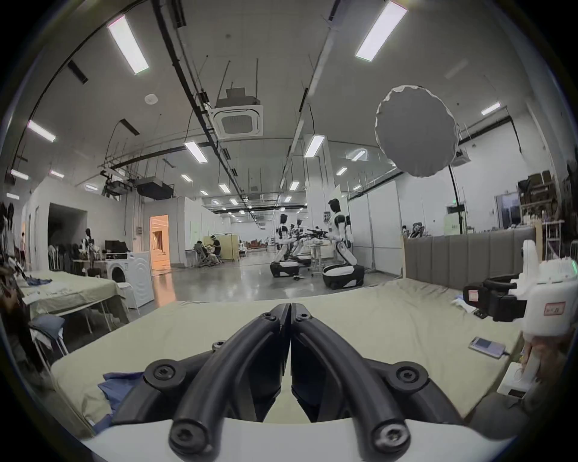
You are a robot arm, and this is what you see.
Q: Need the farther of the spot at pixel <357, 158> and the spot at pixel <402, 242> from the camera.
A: The spot at pixel <357, 158>.
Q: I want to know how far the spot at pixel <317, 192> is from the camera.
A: 6.59 m.
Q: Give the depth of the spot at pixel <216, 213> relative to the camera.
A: 8.51 m.
